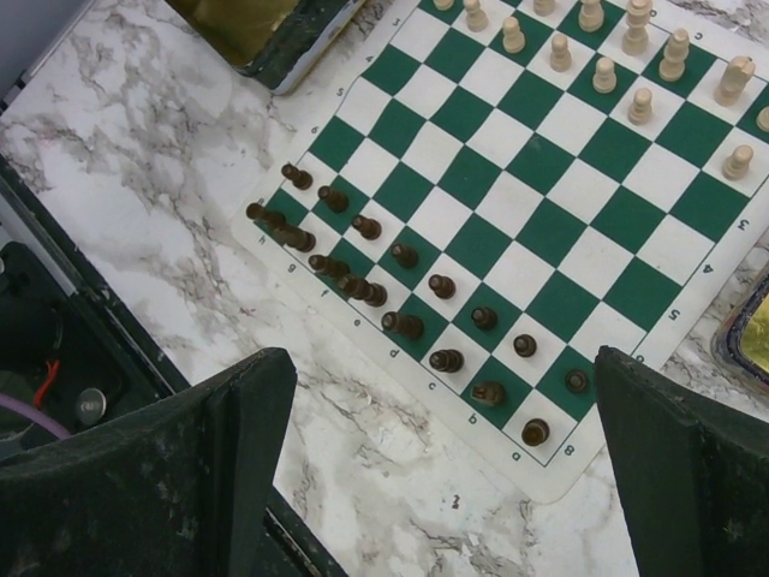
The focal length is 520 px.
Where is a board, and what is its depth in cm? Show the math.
Pixel: (548, 228)
Opposite edges: (361, 46), (705, 307)
Apparent size = √((705 - 361)² + (307 - 46)²) = 432 px
Actual size ≈ 33.3 cm
Depth = focal length × actual size / apparent size = 520 × 33.3 / 432 = 40.1 cm
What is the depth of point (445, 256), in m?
0.383
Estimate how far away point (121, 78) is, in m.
0.493
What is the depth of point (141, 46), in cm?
49.3
